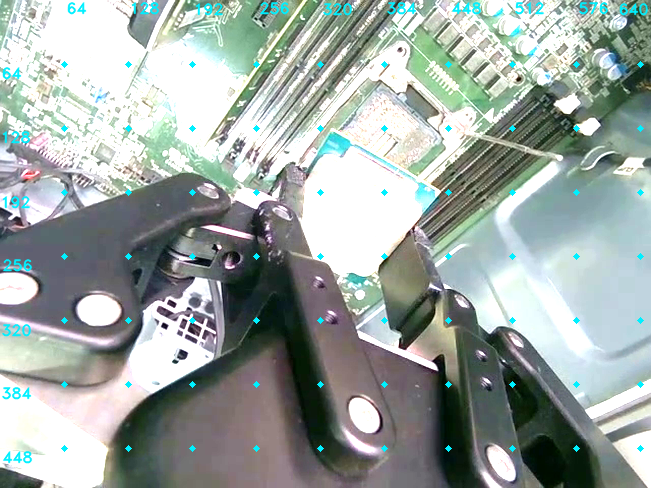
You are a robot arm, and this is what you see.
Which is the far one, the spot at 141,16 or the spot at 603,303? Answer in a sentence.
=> The spot at 603,303 is further.
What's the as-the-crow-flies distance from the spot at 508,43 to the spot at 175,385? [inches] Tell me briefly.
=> Roughly 9.2 inches in a straight line.
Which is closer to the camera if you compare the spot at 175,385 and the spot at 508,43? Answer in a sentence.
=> I'd say the spot at 175,385.
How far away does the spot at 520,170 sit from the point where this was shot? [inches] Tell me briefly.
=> 10.0 inches from the camera.
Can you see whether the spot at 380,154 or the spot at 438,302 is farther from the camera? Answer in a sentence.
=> The spot at 380,154 is deeper.
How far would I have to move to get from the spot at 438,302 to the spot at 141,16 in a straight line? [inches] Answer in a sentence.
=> It's about 5.8 inches.
